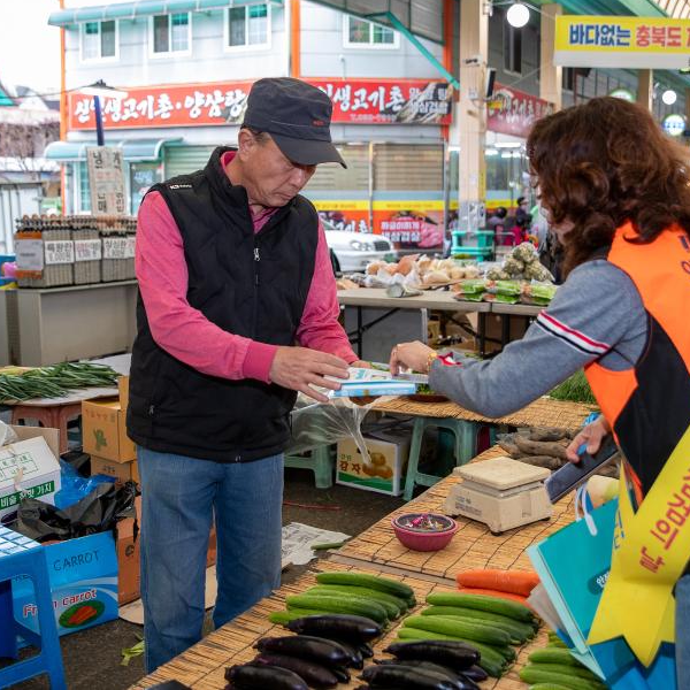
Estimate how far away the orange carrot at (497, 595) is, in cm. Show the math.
Edges: (459, 588), (527, 602)
True span ≈ 22.6 cm
Span in the image = √((527 − 459)² + (602 − 588)²) = 69 px
Focal length ≈ 870 px
Distance = focal length × true span ÷ span in the image = 870 × 22.6 ÷ 69 = 285.0 cm
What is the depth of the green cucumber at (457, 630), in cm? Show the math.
Edges: (407, 619), (512, 639)
True span ≈ 30.3 cm
Span in the image = √((512 − 407)² + (639 − 619)²) = 107 px
Distance = focal length × true span ÷ span in the image = 870 × 30.3 ÷ 107 = 246.4 cm
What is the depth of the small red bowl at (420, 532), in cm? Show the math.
Edges: (391, 527), (458, 527)
True span ≈ 24.7 cm
Span in the image = 458 − 391 = 67 px
Distance = focal length × true span ÷ span in the image = 870 × 24.7 ÷ 67 = 320.7 cm
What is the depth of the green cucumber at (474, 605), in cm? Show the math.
Edges: (427, 596), (534, 616)
True span ≈ 33.5 cm
Span in the image = √((534 − 427)² + (616 − 596)²) = 109 px
Distance = focal length × true span ÷ span in the image = 870 × 33.5 ÷ 109 = 267.4 cm
